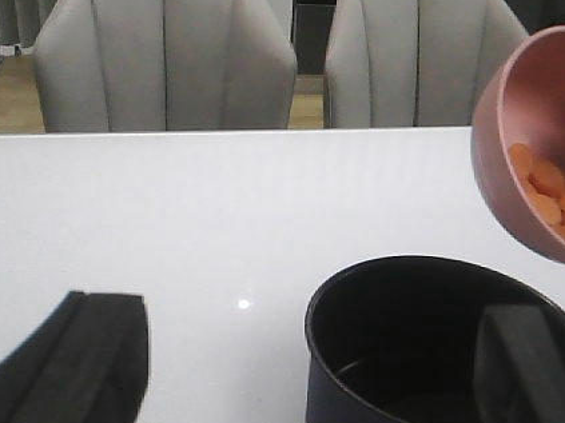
Query: Where along the depth axis is the surface at (482, 330), counting from the camera? Use m. Round it. Format: JSON
Result: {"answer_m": 0.11}
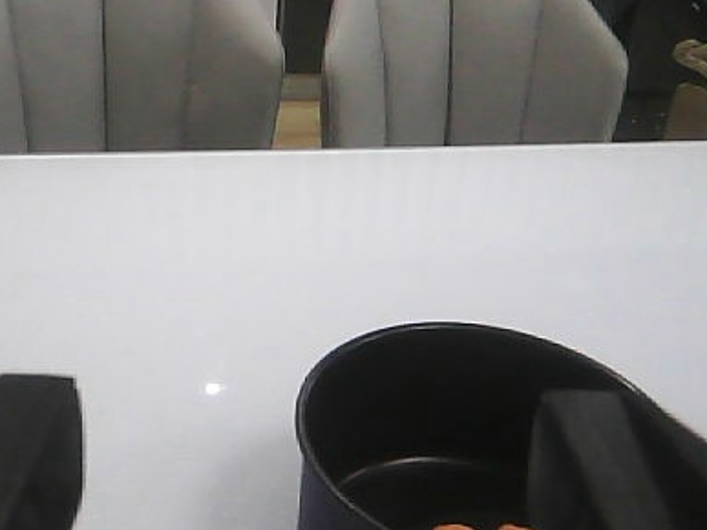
Query: Where along the depth axis is the surface at (689, 35), counting from the camera? Use m. Round it. Format: JSON
Result: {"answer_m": 2.15}
